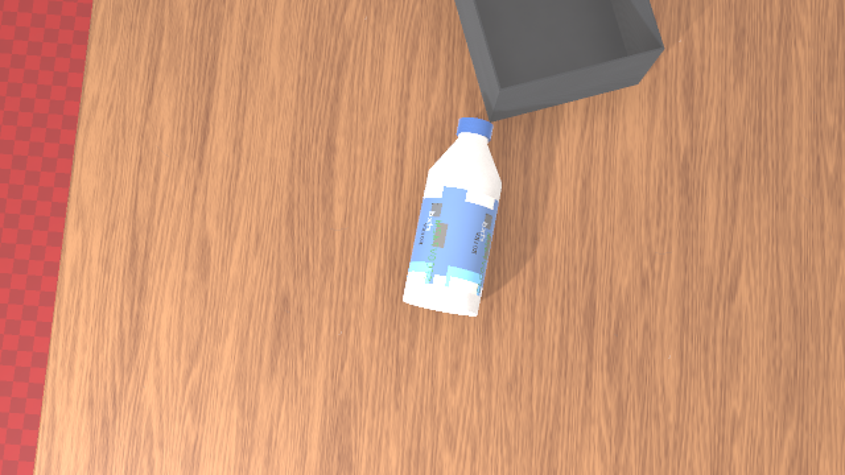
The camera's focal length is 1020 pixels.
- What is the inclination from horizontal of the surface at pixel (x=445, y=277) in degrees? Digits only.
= 1
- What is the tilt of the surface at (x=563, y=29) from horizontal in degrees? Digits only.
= 0
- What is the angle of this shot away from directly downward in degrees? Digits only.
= 9
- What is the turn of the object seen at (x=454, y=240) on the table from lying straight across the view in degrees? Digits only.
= 79
